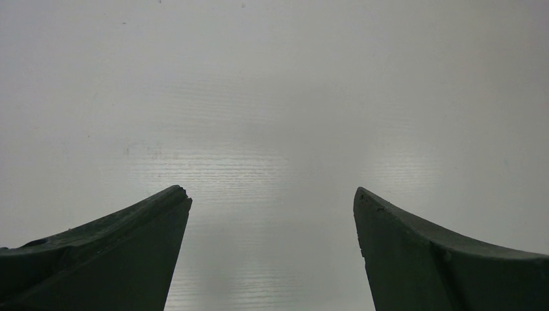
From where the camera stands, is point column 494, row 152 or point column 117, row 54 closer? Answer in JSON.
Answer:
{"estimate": "point column 117, row 54"}
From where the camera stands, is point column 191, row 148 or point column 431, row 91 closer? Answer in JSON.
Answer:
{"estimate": "point column 191, row 148"}
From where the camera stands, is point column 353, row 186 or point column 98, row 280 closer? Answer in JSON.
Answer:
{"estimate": "point column 98, row 280"}
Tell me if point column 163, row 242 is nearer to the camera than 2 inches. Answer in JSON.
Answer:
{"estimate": false}
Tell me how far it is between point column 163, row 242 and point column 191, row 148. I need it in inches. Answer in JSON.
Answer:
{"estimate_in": 7}
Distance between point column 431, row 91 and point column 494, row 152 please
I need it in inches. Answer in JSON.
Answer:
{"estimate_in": 4}
